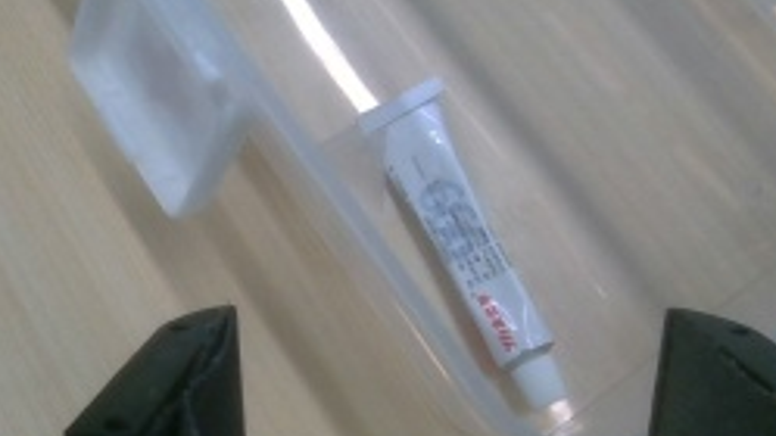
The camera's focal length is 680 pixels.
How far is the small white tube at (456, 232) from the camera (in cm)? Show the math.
True size ~ 12.2 cm
Endpoints: (398, 101), (534, 409)
Size in pixels = sqrt((534 - 398)**2 + (409 - 101)**2) = 337 px
Distance from the camera = focal length * true size / size in pixels = 680 * 12.2 / 337 = 24.6 cm
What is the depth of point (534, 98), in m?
0.27
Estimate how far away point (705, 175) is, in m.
0.26
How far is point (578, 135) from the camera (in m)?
0.27
